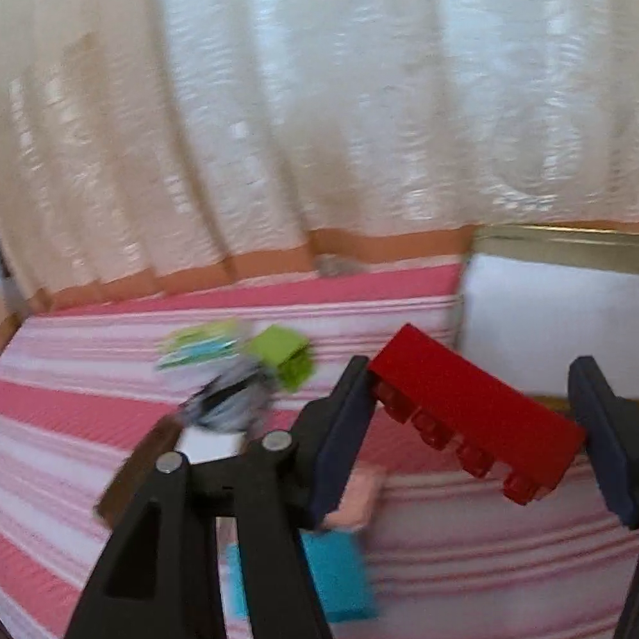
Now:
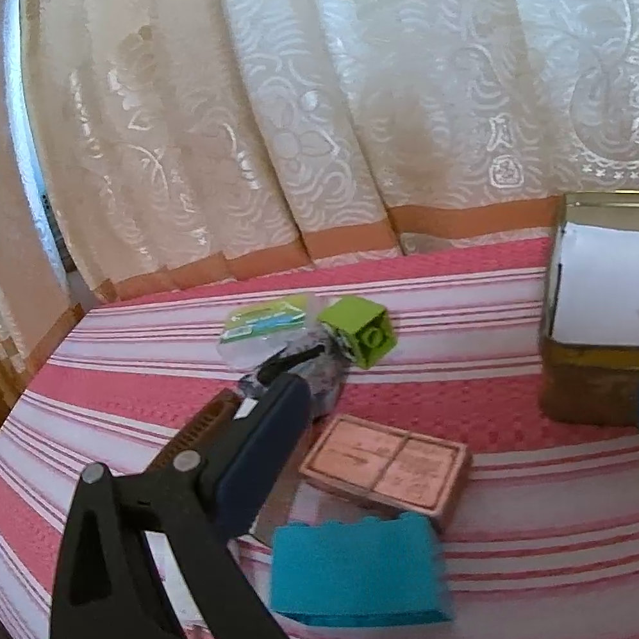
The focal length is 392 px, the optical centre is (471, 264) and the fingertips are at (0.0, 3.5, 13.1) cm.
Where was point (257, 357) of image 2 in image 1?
[193, 382]
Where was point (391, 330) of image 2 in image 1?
[312, 357]
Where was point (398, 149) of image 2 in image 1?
[320, 177]
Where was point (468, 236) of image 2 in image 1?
[382, 261]
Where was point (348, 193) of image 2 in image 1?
[272, 220]
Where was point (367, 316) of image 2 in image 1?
[293, 346]
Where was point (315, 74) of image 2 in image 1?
[244, 104]
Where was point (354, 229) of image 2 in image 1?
[276, 252]
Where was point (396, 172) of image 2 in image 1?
[316, 198]
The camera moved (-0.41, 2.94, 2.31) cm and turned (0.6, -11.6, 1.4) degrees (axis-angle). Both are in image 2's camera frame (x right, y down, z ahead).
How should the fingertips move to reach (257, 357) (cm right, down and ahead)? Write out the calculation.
Same point in image 1: (193, 382)
Lens distortion: too large to triangulate
Estimated depth: about 24.7 cm
Right of the camera: about -15.4 cm
Down from the camera: about 6.7 cm
From the fingertips = (right, down, depth) - fingertips = (-15.4, 6.7, 24.7) - (0.0, 3.5, 13.1) = (-15.4, 3.2, 11.6) cm
If I closed now, would that point be between the fingertips? no
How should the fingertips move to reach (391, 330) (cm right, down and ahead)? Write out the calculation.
Same point in image 1: (312, 357)
Lens distortion: too large to triangulate
Estimated depth: about 25.5 cm
Right of the camera = (x - centre x) * depth / focal length = (391 - 471) * 25.5 / 392 = -5.2 cm
Down from the camera = (y - centre y) * depth / focal length = (330 - 264) * 25.5 / 392 = 4.3 cm
From the fingertips = (right, down, depth) - fingertips = (-5.2, 4.3, 25.5) - (0.0, 3.5, 13.1) = (-5.2, 0.8, 12.4) cm
If I closed now, would that point be between the fingertips? no
